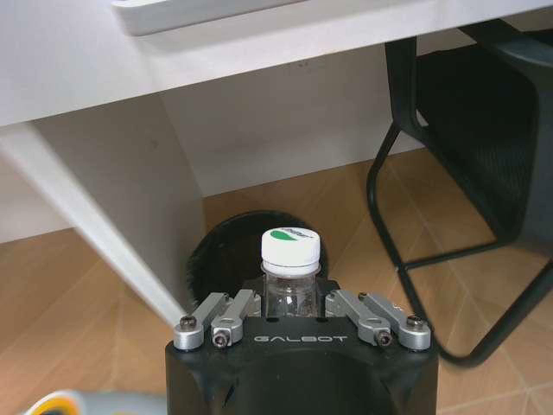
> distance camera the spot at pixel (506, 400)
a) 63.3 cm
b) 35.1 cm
a
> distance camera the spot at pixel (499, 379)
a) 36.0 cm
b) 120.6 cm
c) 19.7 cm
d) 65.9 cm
d
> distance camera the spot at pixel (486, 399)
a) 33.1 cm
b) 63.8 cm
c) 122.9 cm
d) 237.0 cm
b
